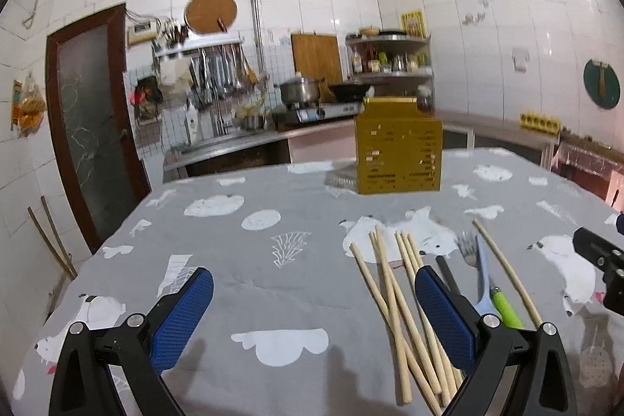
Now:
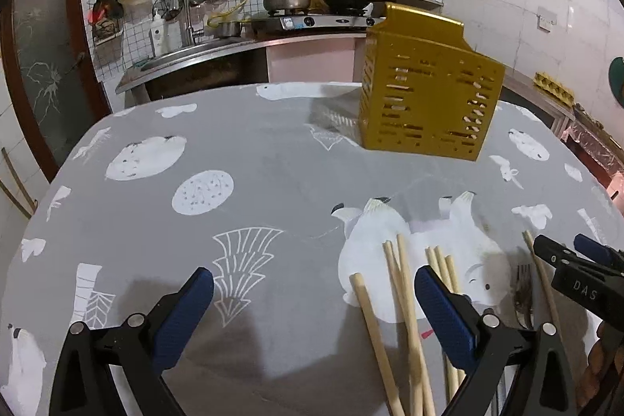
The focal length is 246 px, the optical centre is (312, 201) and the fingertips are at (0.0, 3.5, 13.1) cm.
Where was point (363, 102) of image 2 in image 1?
[357, 168]
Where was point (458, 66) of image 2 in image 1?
[409, 130]
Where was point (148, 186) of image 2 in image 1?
[221, 220]
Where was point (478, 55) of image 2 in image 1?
[422, 120]
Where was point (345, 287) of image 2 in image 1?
[346, 250]
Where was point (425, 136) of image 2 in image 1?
[397, 179]
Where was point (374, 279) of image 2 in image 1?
[363, 246]
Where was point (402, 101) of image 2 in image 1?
[377, 160]
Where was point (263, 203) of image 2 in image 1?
[299, 222]
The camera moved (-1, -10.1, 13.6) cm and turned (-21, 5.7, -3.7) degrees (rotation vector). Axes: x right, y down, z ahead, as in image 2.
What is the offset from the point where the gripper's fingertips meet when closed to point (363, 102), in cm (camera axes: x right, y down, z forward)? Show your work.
Match in image 1: (357, 168)
Lens distortion: too large to triangulate
Depth ≈ 26.8 cm
Right of the camera ≈ 6.0 cm
Down from the camera ≈ -11.5 cm
From the fingertips = (right, down, depth) − fingertips = (6.0, -11.5, 26.8) − (0.0, 3.5, 13.1) = (6.0, -15.0, 13.7) cm
Between the fingers? no
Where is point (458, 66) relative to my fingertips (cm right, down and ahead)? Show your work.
Match in image 1: (409, 130)
Lens distortion: too large to triangulate
Depth ≈ 18.2 cm
Right of the camera ≈ 14.3 cm
Down from the camera ≈ -13.2 cm
From the fingertips = (right, down, depth) − fingertips = (14.3, -13.2, 18.2) − (0.0, 3.5, 13.1) = (14.3, -16.7, 5.1) cm
Between the fingers? no
